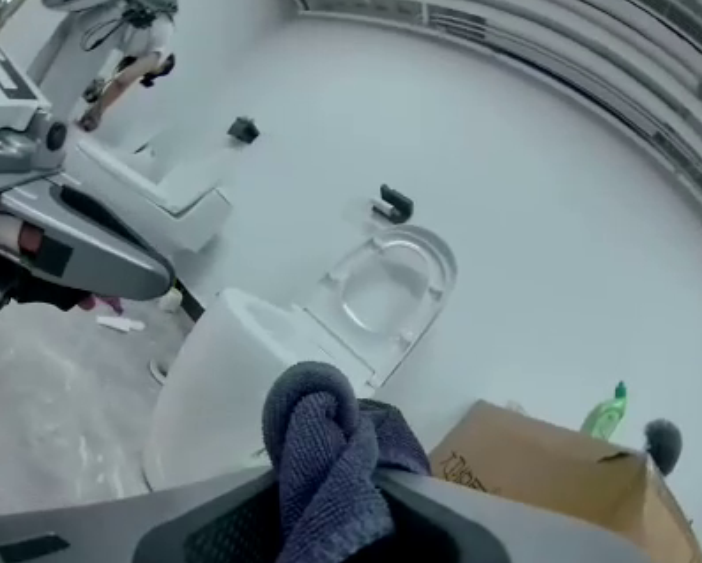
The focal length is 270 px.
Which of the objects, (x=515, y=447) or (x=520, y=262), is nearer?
(x=515, y=447)

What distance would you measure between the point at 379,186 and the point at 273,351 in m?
1.177

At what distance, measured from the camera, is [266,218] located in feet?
4.613

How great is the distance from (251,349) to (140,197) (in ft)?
3.353

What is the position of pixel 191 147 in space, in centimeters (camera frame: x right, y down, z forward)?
(-112.6, -102.1, 173.7)

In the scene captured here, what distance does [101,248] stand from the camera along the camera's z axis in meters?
0.109

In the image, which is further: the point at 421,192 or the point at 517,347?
the point at 421,192

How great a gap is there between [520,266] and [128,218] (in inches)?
66.35

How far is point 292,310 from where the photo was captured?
83.1 centimetres

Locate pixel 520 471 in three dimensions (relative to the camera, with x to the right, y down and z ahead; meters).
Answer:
(0.340, 0.348, 0.396)

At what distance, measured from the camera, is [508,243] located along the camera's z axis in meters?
1.150

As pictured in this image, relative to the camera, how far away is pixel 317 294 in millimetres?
872

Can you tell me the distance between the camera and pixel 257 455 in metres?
0.334

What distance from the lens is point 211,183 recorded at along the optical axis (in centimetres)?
120.2

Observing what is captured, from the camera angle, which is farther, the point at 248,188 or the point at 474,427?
the point at 248,188

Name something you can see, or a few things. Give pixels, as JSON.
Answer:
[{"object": "cloth", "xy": [315, 462]}]

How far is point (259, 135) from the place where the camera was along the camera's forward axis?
162.8 centimetres

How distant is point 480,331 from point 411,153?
0.952 metres
